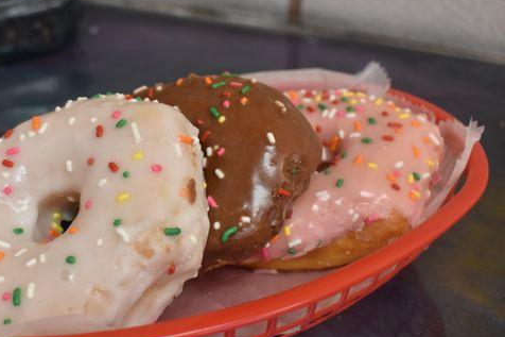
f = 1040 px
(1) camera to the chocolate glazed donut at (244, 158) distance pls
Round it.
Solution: 0.37 meters.
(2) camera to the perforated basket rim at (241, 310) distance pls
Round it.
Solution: 0.34 meters.
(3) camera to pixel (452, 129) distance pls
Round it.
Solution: 0.43 meters.
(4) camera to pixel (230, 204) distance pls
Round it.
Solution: 0.36 meters.
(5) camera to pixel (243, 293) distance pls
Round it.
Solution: 0.39 meters.
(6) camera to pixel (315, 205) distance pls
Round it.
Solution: 0.39 meters.
